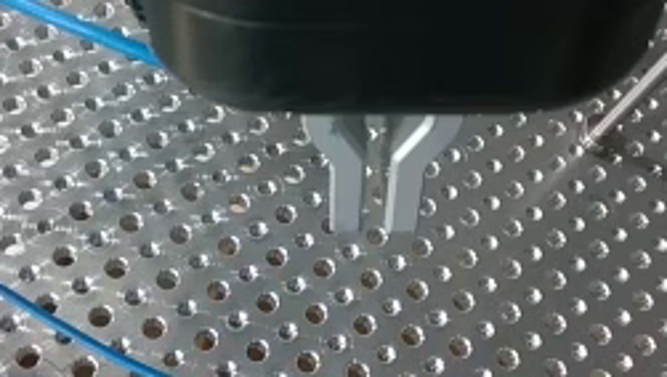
Between the point at (x=267, y=330) and the point at (x=546, y=120), the more distant from the lens is the point at (x=546, y=120).
Seen from the camera, the point at (x=208, y=327) lies at a depth of 12 in.
The distance between the lens and the point at (x=290, y=290) is 13 in.
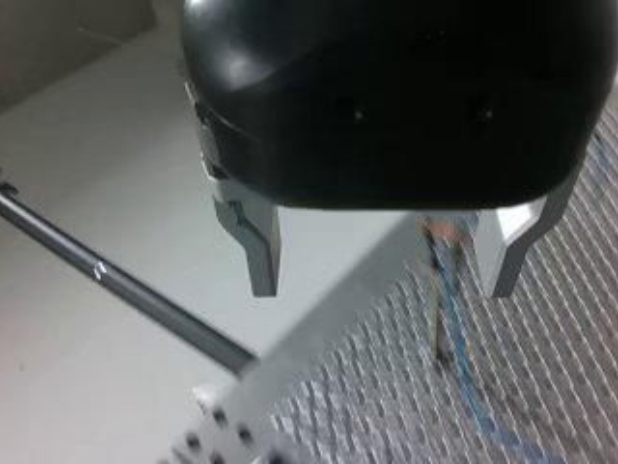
Between the point at (x=134, y=306) and the point at (x=255, y=430), the more distant from the lens is the point at (x=134, y=306).
Seen from the camera, the point at (x=331, y=273) lies at a depth of 63 in.
The distance between the lens and the point at (x=296, y=422) is 19 in.
